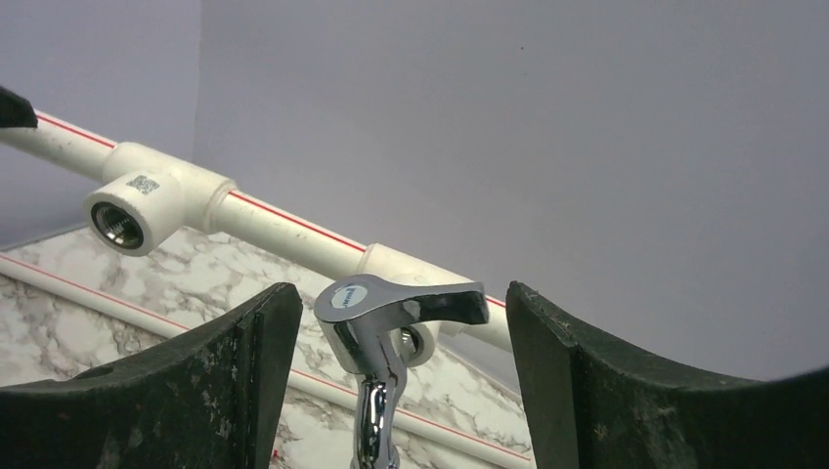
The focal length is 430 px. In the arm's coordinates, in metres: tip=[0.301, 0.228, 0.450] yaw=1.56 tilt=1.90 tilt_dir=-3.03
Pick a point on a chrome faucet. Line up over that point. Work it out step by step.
Chrome faucet: at (367, 308)
Going straight down, the gripper lands at: (392, 314)
Error right in the picture ≈ -0.009 m
Error up in the picture ≈ 0.001 m
Picture right, in the arm's axes = (cos(yaw), sin(yaw)) = (cos(1.56), sin(1.56)) = (0.011, 1.000)
Picture up, in the arm's axes = (-sin(yaw), cos(yaw)) = (-1.000, 0.011)
Move = error right × picture right + error up × picture up = -0.009 × (0.011, 1.000) + 0.001 × (-1.000, 0.011) = (-0.001, -0.009) m
Goal = tip + move = (0.301, 0.228) + (-0.001, -0.009) = (0.300, 0.219) m
Length of the move = √((-0.001)² + (-0.009)²) = 0.009 m
Lined up before moving (within 0.02 m)? 0.009 < 0.02, so yes
